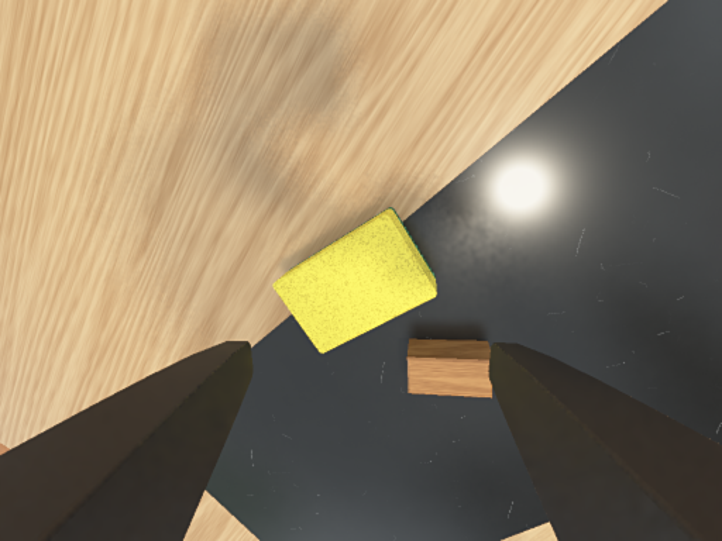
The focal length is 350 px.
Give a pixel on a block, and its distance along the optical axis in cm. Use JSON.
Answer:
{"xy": [449, 368], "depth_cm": 23.5}

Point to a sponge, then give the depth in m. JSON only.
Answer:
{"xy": [357, 282], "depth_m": 0.223}

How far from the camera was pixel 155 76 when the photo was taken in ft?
0.778

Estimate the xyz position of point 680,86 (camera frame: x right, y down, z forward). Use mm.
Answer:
(169, -97, 188)

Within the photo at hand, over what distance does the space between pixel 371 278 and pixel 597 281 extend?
0.145 m

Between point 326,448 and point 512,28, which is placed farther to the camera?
point 326,448

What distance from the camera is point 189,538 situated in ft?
1.294

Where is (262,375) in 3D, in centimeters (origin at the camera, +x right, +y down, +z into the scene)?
(-8.3, 8.9, 30.1)

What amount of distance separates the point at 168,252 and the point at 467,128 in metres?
0.237

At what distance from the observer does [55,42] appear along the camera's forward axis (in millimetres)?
242

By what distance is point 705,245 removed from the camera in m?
0.209

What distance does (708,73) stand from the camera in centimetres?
18.4

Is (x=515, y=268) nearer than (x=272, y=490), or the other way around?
(x=515, y=268)

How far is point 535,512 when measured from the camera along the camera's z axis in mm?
294

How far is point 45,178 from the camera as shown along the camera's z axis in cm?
27.8

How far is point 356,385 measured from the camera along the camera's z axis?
0.287 m

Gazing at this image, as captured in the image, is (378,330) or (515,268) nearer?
(515,268)

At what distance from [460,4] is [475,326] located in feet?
0.642

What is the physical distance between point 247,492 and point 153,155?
12.62 inches
